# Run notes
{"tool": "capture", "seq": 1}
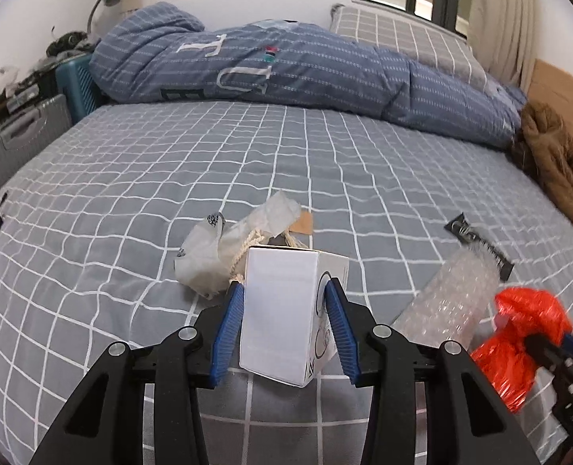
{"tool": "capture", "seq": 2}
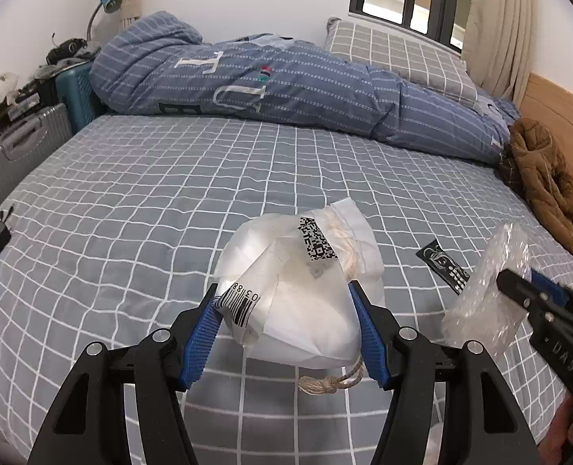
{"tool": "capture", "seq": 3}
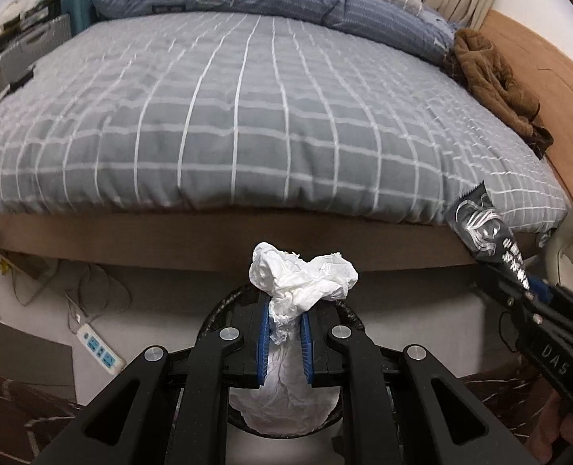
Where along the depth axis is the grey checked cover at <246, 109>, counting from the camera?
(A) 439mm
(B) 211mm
(B) 211mm
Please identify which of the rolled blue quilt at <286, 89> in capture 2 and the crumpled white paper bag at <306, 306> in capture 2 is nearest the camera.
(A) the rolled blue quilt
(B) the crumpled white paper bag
(B) the crumpled white paper bag
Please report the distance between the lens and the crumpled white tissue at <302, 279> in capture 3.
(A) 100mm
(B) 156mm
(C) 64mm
(A) 100mm
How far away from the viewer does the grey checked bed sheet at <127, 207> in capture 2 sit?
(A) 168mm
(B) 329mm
(B) 329mm
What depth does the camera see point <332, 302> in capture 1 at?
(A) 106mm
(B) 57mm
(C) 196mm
(A) 106mm
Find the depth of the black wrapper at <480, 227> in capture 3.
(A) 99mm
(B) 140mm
(B) 140mm
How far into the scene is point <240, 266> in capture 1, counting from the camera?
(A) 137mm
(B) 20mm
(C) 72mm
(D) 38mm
(A) 137mm
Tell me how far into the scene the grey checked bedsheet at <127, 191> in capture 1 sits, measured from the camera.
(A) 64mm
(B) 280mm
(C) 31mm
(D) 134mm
(B) 280mm
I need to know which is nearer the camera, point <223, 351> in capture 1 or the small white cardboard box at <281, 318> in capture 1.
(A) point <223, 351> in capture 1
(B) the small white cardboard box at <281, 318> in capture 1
(A) point <223, 351> in capture 1
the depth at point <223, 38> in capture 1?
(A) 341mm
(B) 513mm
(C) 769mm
(B) 513mm
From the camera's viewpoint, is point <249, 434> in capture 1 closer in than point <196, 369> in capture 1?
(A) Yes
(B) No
(B) No
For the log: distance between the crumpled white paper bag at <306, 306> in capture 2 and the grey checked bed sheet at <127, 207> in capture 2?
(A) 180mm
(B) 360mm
(B) 360mm
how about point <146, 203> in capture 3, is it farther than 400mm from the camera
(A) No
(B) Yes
(A) No
